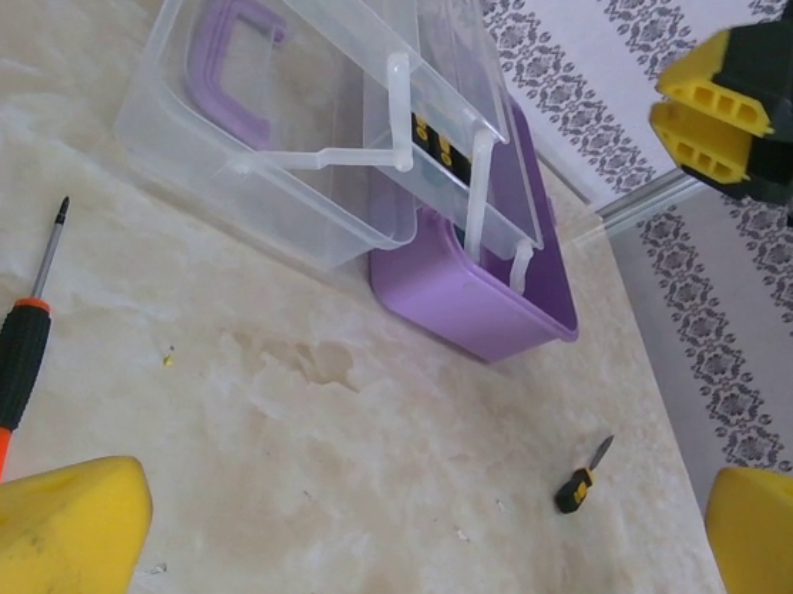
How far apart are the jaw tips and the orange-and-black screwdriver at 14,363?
The fingertips are 156 mm from the orange-and-black screwdriver at 14,363.

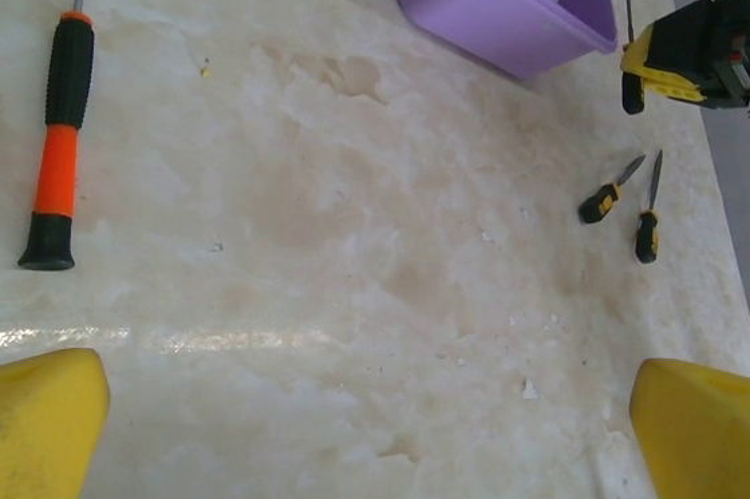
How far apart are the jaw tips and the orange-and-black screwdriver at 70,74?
The fingertips are 158 mm from the orange-and-black screwdriver at 70,74.

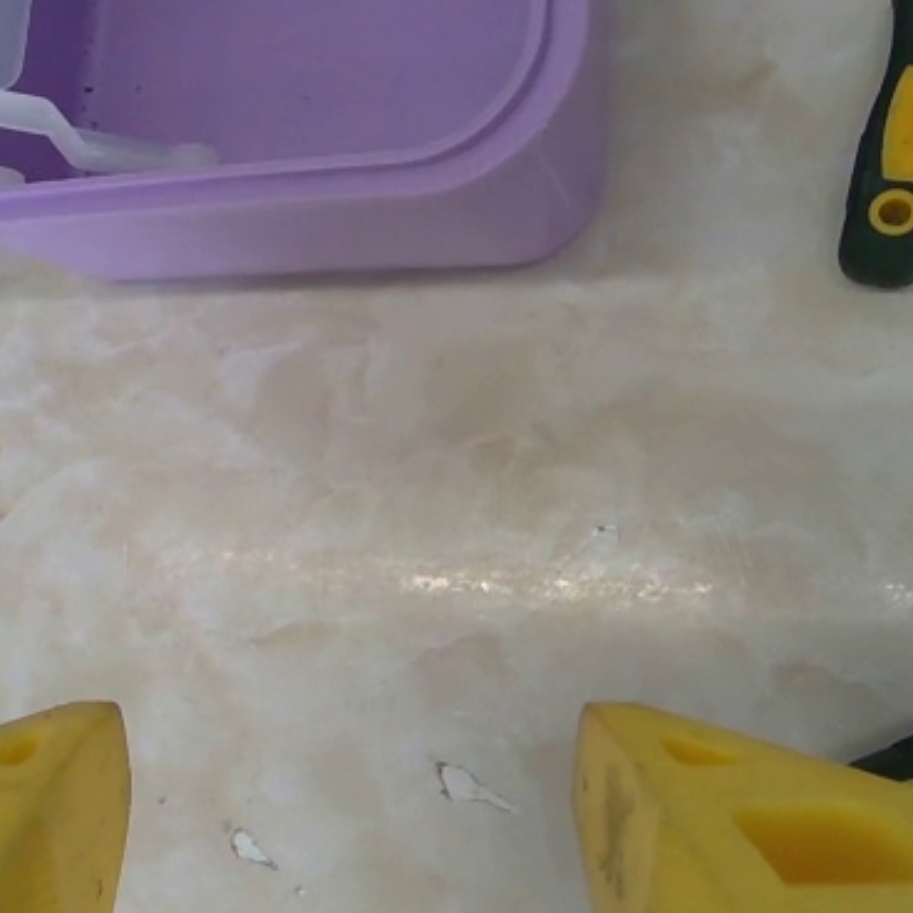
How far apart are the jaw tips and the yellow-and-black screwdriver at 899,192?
The fingertips are 142 mm from the yellow-and-black screwdriver at 899,192.

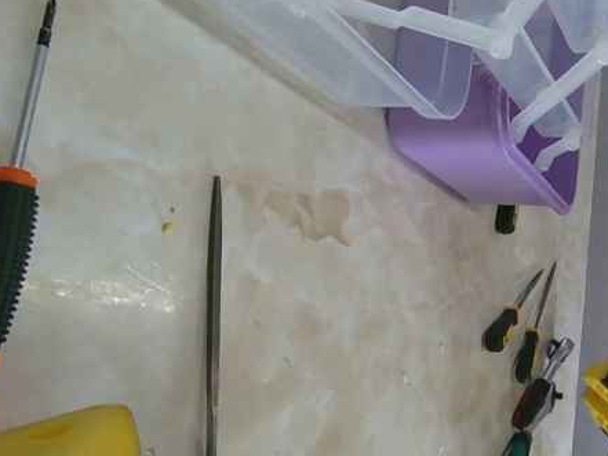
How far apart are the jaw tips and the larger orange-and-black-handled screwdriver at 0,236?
The fingertips are 109 mm from the larger orange-and-black-handled screwdriver at 0,236.

